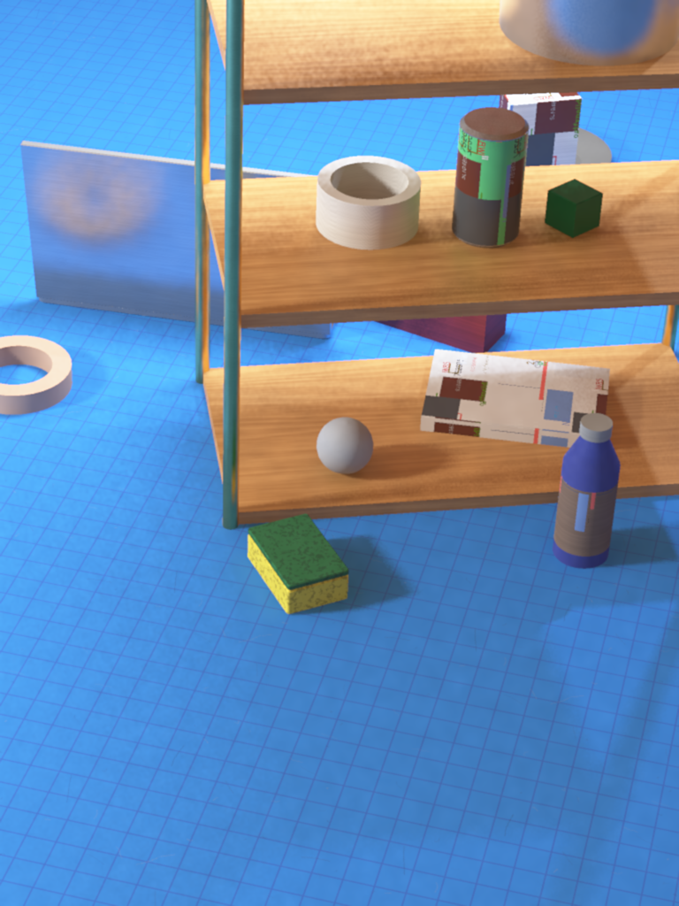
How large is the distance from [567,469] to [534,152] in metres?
0.649

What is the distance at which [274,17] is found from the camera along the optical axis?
2.013m

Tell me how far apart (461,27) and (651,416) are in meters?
0.511

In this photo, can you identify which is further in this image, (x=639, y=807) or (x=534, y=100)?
(x=534, y=100)

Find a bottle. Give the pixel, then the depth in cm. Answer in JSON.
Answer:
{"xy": [587, 495], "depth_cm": 207.3}

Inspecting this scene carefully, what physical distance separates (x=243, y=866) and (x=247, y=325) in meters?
0.512

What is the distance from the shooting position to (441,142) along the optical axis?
2.833m

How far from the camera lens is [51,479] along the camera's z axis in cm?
221.0

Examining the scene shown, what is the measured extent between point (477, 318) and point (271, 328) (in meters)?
0.230

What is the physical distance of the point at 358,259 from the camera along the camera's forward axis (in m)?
2.110

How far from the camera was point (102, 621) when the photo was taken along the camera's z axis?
203.3 centimetres

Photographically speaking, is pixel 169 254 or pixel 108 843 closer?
pixel 108 843

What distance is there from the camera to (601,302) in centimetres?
207.5

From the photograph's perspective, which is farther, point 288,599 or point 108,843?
point 288,599

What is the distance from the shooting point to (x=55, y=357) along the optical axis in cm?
234.7

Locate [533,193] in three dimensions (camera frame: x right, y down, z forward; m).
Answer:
(0.196, -0.262, 2.230)

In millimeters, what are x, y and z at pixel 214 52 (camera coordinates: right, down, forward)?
(-172, -549, 3027)

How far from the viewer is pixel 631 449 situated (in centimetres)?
226.3
